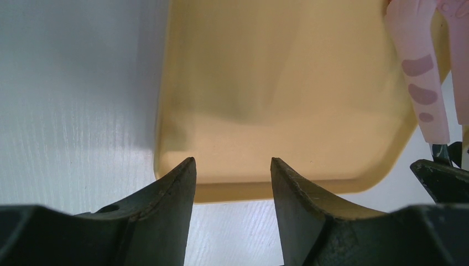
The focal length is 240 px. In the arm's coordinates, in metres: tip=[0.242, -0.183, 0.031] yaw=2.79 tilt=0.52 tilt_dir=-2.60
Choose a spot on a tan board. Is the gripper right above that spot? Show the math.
Tan board: at (283, 86)
Going straight down, the gripper lands at: (221, 144)
Gap right in the picture: about 0.046 m
Gap up in the picture: about 0.038 m
Picture right, in the arm's axes = (cos(yaw), sin(yaw)) = (cos(2.79), sin(2.79)) = (-0.939, 0.344)
Picture up, in the arm's axes = (-sin(yaw), cos(yaw)) = (-0.344, -0.939)
Move = gap right * picture right + gap up * picture up = 0.046 * (-0.939, 0.344) + 0.038 * (-0.344, -0.939) = (-0.056, -0.020) m
Target = tip + move = (0.242, -0.183) + (-0.056, -0.020) = (0.186, -0.203) m
Distance to move = sqrt((-0.056)^2 + (-0.020)^2) = 0.059 m
Lined up (within 0.02 m)? 0.059 >= 0.02, so no
